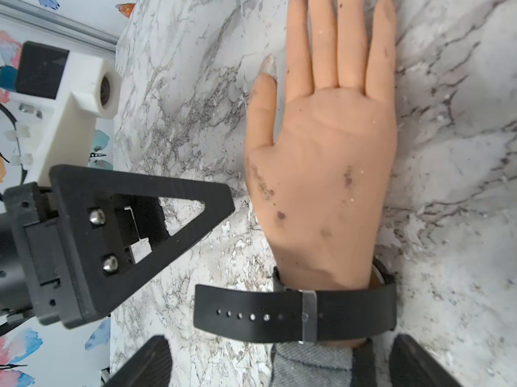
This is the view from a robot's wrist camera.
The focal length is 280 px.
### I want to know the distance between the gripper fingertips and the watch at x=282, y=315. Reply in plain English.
2.3 centimeters away.

